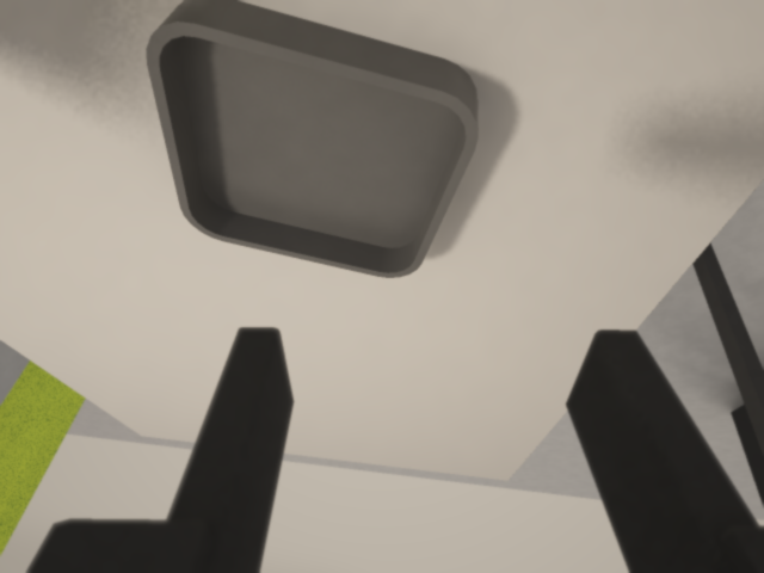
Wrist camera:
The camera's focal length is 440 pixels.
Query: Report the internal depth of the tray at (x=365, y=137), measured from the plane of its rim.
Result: 2.0 cm
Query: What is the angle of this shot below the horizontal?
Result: 36°
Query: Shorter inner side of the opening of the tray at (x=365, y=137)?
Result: 11.5 cm
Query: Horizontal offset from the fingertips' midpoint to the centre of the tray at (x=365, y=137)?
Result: 8.6 cm
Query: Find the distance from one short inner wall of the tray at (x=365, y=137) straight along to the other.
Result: 12.8 cm
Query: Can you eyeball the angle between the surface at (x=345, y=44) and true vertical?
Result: 0°
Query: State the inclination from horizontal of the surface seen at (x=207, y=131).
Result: 0°
